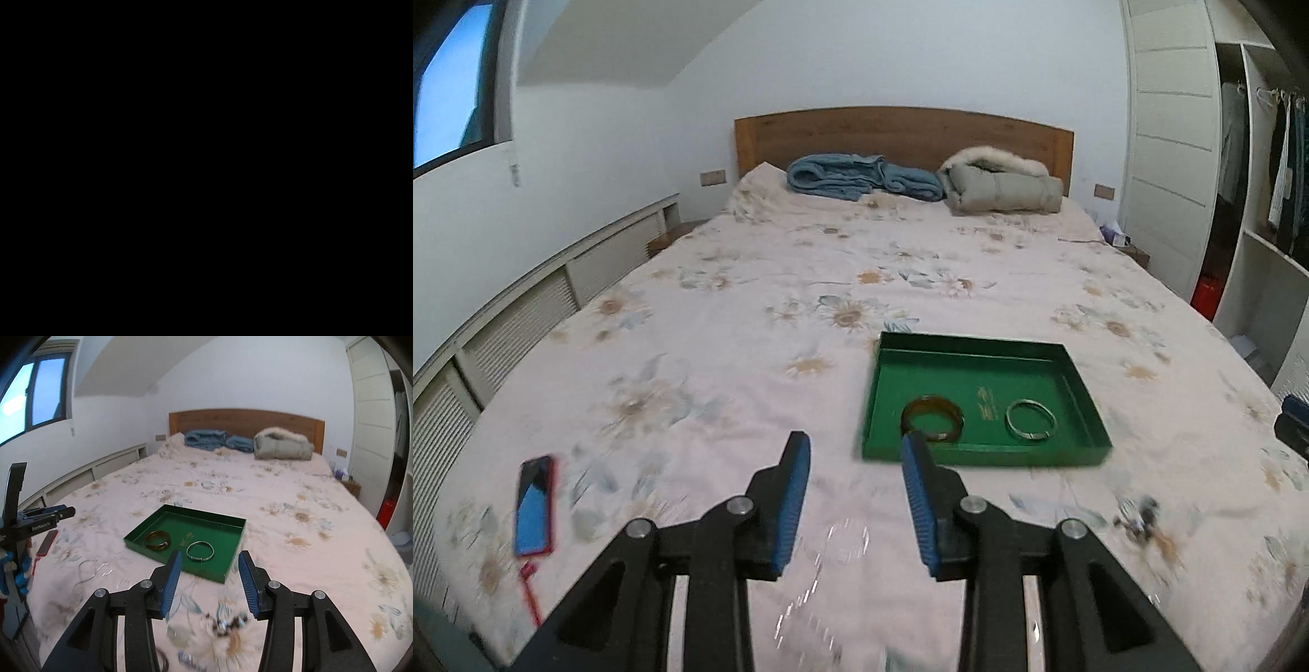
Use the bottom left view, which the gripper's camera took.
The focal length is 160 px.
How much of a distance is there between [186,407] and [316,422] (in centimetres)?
153.7

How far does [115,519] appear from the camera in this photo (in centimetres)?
54.3

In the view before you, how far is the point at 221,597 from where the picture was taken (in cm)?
29.2

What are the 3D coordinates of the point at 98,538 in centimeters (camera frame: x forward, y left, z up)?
(44.4, 38.2, -9.1)

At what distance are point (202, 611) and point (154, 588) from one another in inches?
9.88

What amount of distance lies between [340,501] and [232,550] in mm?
703

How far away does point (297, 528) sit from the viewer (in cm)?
46.7

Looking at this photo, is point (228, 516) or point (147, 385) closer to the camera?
point (228, 516)

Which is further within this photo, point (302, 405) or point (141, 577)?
point (302, 405)

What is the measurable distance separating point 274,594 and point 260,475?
95.7cm

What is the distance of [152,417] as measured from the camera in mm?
1823

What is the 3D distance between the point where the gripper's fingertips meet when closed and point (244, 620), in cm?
21.0

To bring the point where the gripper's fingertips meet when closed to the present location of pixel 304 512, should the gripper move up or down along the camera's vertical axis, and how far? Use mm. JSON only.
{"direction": "up", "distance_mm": 34}

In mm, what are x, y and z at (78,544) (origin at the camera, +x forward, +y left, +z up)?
(415, 469, -114)

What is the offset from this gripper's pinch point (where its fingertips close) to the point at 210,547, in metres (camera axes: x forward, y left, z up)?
(0.290, 0.000, -0.058)

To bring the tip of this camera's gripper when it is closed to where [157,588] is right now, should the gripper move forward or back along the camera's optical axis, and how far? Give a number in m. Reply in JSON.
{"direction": "back", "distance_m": 0.061}

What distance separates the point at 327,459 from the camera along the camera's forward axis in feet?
4.739

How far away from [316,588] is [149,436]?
2402 millimetres

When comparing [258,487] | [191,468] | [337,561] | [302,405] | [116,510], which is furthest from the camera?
[302,405]

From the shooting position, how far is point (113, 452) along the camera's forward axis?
153.1 centimetres

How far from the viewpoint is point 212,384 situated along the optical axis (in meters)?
1.424

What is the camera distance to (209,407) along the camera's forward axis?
5.195 ft

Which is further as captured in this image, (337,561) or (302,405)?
(302,405)

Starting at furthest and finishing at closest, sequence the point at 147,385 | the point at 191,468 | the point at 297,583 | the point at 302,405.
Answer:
the point at 147,385 > the point at 302,405 > the point at 191,468 > the point at 297,583

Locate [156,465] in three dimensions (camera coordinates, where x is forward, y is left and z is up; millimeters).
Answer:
(1200, 436, 375)

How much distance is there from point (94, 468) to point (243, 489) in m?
1.544

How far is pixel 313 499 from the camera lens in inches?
25.52
